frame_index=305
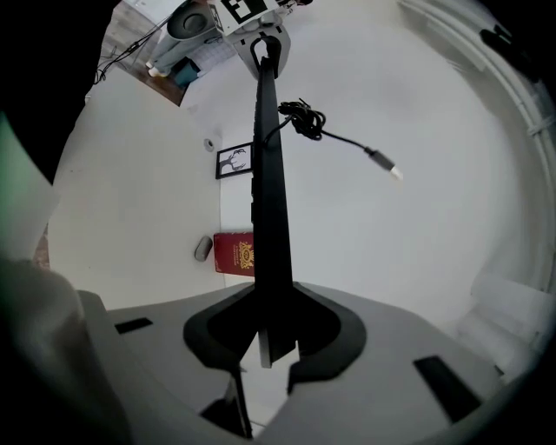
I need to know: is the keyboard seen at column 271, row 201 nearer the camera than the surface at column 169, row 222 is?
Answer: yes
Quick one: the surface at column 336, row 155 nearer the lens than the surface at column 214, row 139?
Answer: yes
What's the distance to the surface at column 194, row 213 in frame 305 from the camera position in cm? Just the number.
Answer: 46.0
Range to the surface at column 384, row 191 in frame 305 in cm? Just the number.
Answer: 38.3
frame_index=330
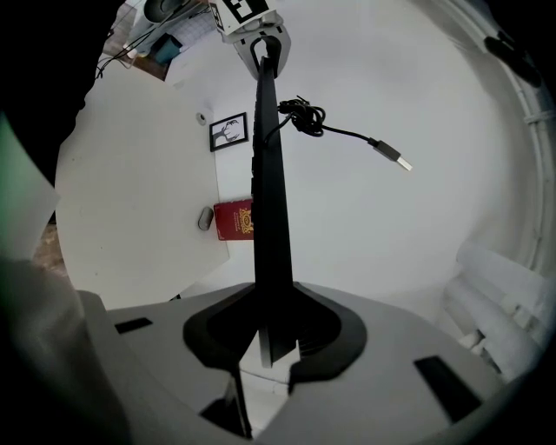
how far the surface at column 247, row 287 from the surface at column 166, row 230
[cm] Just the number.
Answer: 42.2
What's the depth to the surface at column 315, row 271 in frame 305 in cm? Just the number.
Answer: 45.3
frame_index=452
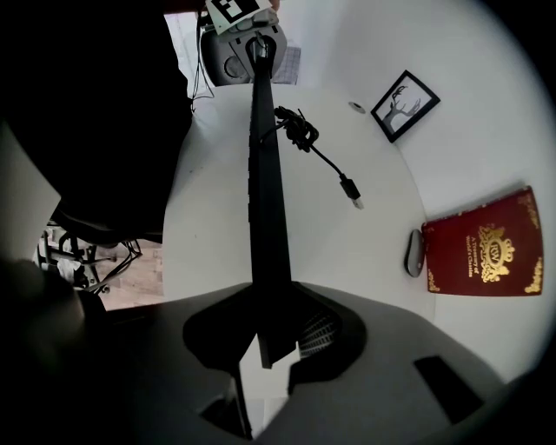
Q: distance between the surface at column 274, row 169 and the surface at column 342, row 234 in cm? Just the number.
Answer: 16.4
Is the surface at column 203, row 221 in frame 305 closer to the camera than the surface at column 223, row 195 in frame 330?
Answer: yes
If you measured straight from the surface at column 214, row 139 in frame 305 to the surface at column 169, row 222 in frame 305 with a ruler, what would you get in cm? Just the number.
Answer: 46.5
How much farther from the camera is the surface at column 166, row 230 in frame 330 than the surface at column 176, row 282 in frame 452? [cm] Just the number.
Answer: 18.3
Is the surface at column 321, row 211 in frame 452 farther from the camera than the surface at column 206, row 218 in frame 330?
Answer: no
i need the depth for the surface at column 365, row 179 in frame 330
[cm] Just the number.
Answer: 43.0
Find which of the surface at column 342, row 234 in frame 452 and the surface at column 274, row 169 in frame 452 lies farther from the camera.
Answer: surface at column 342, row 234 in frame 452
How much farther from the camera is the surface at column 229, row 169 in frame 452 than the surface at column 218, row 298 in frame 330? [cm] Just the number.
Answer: 14.7
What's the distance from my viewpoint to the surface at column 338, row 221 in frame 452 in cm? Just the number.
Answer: 21.2
